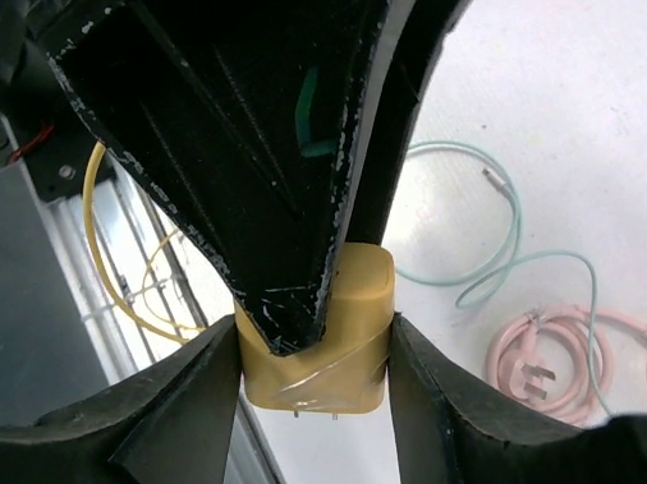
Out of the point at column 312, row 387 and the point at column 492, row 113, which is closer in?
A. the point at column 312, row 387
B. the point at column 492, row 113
A
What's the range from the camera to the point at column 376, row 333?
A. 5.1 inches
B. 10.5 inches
A
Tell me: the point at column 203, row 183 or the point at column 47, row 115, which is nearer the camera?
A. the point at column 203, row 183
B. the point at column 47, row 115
A
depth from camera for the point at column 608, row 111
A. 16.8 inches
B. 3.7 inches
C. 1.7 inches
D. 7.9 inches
A
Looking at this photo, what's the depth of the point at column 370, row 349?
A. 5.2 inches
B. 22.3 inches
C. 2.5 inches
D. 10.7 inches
A
